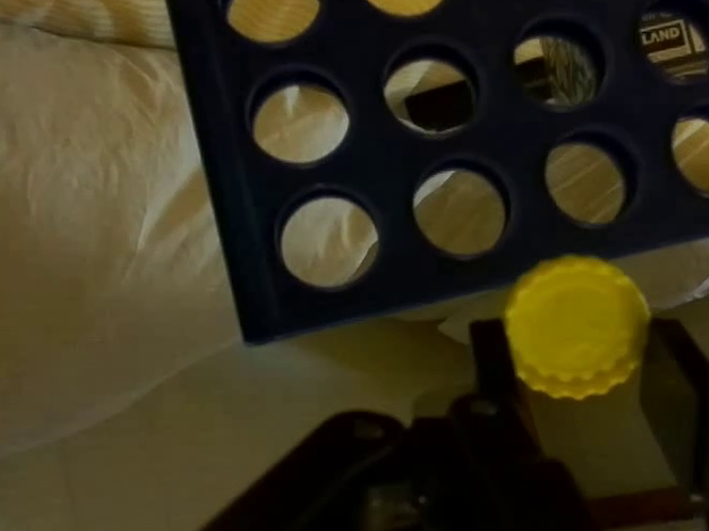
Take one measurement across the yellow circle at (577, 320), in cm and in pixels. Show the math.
True span: about 3.0 cm
Opposite edges: (562, 257), (596, 394)
Apparent span = sqrt((596 - 562)^2 + (394 - 257)^2) = 141 px
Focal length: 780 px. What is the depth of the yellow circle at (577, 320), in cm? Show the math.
Distance = focal length * true span / apparent span = 780 * 3.0 / 141 = 16.6 cm
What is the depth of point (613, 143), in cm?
20.3
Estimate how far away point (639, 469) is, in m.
2.074
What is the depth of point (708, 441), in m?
0.132
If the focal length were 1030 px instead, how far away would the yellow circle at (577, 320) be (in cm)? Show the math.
Distance = focal length * true span / apparent span = 1030 * 3.0 / 141 = 21.9 cm
